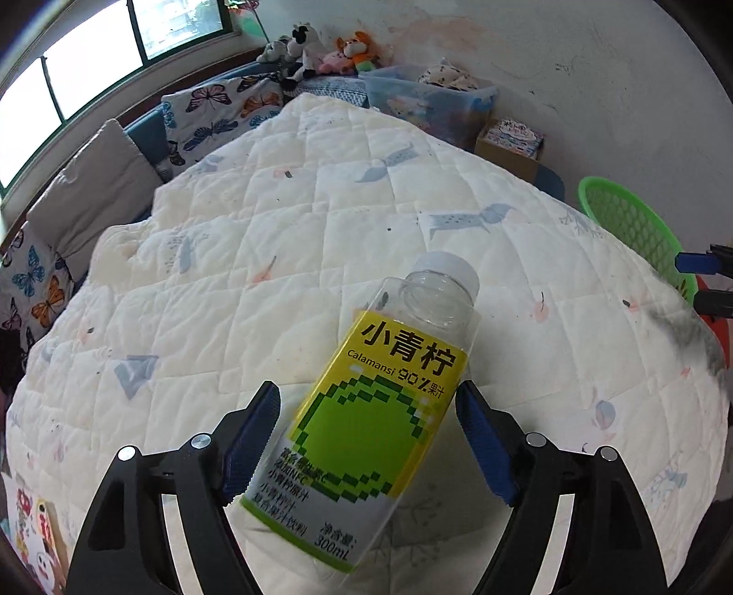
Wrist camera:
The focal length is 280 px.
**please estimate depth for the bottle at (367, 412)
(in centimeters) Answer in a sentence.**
The bottle at (367, 412) sits 9.8cm from the camera.

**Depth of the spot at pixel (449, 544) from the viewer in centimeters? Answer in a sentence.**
In this image, the depth of the spot at pixel (449, 544) is roughly 9.9cm.

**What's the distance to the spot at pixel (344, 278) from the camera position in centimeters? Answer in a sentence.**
The range from the camera to the spot at pixel (344, 278) is 18.6cm.

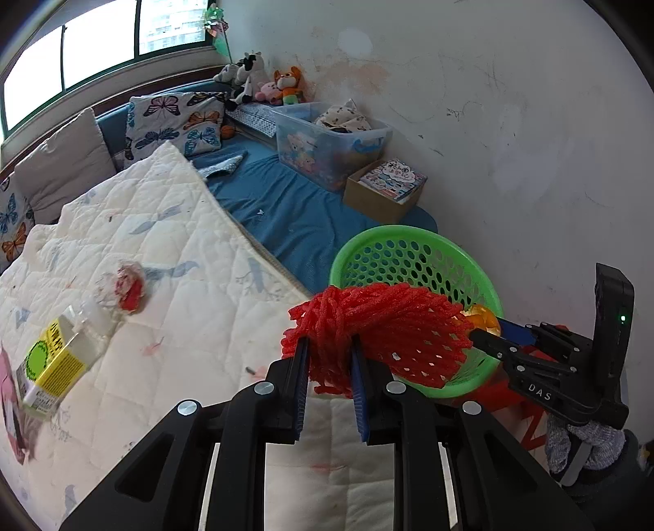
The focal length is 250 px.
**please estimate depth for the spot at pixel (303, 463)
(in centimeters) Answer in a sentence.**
The spot at pixel (303, 463) sits 15.3cm from the camera.

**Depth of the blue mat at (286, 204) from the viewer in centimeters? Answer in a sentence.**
In this image, the depth of the blue mat at (286, 204) is roughly 83.0cm.

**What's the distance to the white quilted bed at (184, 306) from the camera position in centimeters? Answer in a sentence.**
The range from the camera to the white quilted bed at (184, 306) is 22.1cm.

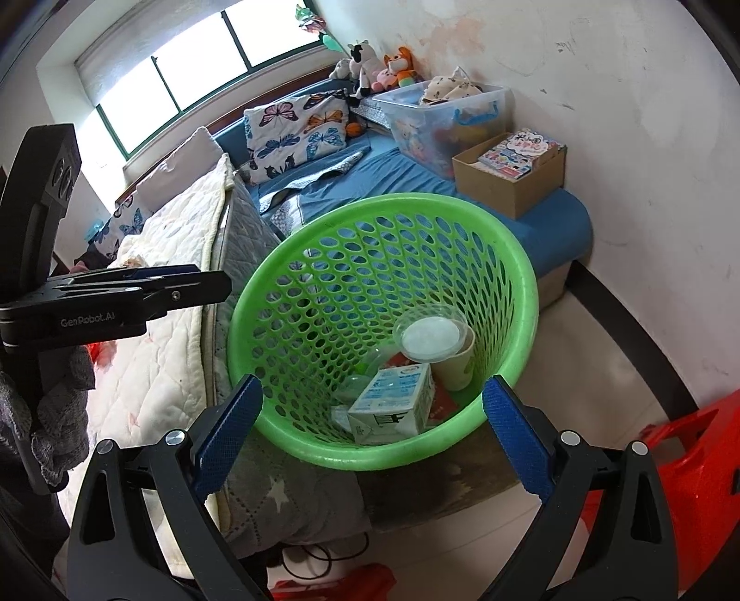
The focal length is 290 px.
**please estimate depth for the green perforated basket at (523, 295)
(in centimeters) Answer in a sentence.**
The green perforated basket at (523, 295) sits 18.1cm from the camera.

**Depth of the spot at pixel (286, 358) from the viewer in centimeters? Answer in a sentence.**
In this image, the depth of the spot at pixel (286, 358) is roughly 29.1cm.

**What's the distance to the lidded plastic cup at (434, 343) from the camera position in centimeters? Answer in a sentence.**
The range from the camera to the lidded plastic cup at (434, 343) is 34.5cm.

